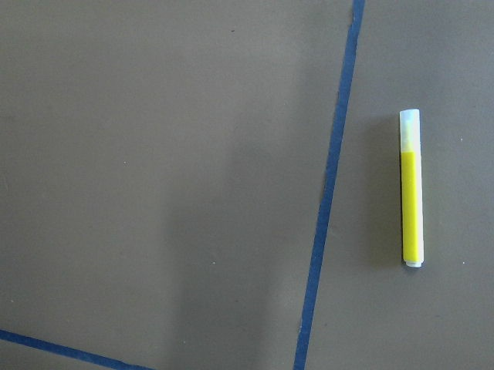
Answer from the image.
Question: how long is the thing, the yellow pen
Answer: 13.3 centimeters

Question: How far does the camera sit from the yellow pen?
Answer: 30.2 centimeters

